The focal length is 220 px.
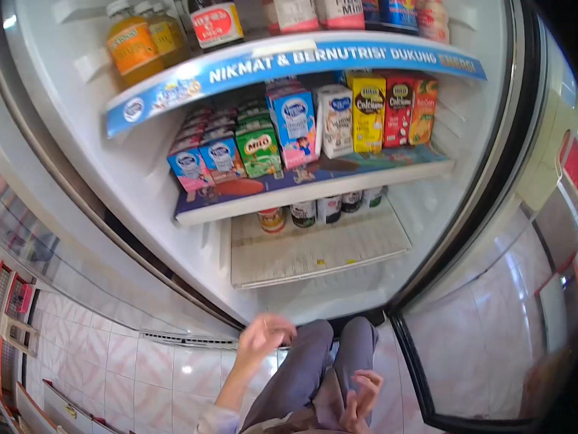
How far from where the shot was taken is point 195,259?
0.354m

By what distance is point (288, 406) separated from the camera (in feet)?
1.315

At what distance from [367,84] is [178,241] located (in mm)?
360

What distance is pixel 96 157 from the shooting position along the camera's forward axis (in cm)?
15.8

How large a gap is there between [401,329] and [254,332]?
640 millimetres

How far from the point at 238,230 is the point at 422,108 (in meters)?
0.534

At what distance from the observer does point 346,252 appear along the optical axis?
526mm

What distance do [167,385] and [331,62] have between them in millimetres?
1534

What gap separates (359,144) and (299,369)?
0.524 m

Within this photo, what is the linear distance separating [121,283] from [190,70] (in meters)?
0.380

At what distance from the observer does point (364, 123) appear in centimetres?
29.8

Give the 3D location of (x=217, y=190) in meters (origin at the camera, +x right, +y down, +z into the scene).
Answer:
(-0.108, -0.040, 0.322)

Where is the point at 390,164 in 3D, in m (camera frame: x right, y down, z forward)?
(0.157, -0.078, 0.308)

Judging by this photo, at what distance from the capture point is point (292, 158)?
0.316 metres

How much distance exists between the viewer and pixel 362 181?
29.2 centimetres

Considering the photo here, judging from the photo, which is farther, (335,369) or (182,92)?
(335,369)

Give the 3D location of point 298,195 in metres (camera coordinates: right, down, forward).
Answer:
(0.012, -0.027, 0.286)

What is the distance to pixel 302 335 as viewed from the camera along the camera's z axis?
55.4 centimetres

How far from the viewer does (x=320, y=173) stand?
1.035 ft
